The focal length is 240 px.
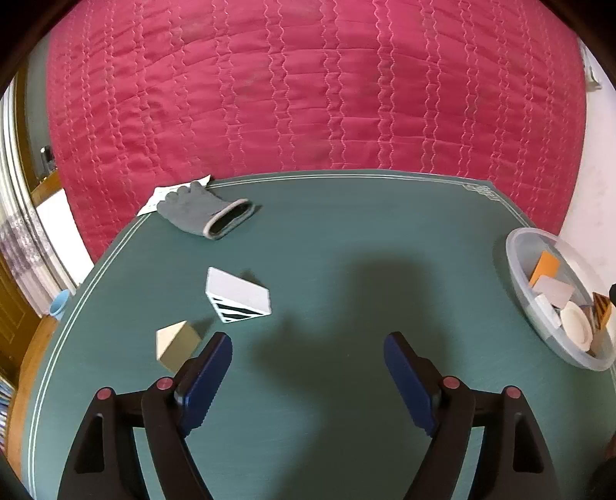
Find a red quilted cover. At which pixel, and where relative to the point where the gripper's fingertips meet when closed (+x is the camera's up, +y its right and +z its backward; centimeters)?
(308, 84), offset (37.3, -0.2, -20.6)

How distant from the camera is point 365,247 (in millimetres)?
256

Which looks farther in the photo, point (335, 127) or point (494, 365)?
point (335, 127)

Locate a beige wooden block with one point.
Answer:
[175, 343]

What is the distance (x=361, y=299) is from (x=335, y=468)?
0.459ft

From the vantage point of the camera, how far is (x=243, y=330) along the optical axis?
187 mm

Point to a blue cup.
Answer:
(59, 307)

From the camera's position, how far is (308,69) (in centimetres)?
31.5

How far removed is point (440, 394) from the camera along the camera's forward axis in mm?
63

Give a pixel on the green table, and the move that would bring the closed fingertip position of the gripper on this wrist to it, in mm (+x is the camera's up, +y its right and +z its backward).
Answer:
[346,230], offset (83, 45, -151)

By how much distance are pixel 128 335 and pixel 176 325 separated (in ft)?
0.295

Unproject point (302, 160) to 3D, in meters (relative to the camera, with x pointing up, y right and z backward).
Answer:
(0.217, -0.014, -0.434)

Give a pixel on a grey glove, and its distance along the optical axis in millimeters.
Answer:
(203,212), 317 millimeters

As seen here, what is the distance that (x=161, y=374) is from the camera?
154mm

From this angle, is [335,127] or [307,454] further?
[335,127]

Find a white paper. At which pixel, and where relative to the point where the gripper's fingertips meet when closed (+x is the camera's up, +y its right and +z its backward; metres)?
[153, 198], offset (0.187, -0.329, -0.277)

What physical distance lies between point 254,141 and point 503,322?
0.483 m

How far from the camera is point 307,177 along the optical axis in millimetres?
413

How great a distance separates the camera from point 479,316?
17.7 centimetres

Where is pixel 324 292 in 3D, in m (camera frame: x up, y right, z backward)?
(-0.020, 0.014, -0.214)

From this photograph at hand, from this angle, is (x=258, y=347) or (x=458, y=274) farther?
(x=458, y=274)

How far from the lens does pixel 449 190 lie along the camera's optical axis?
0.371 metres

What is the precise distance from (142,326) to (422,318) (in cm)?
26.4
